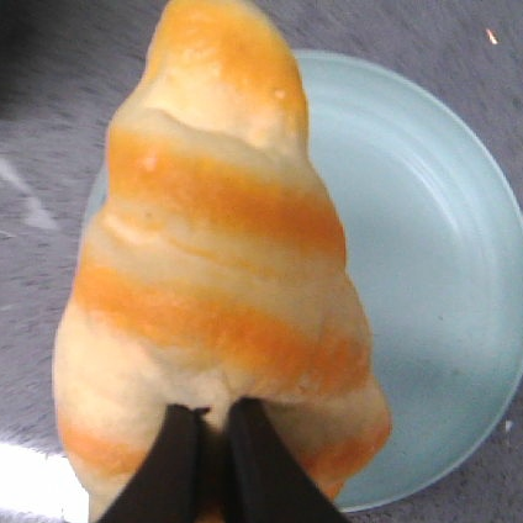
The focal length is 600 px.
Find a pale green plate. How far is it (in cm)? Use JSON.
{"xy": [450, 297], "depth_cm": 29.4}
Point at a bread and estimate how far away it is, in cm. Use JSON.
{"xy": [216, 264], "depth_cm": 10.9}
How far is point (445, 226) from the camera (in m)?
0.30
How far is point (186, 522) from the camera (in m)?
0.07
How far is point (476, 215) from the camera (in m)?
0.29
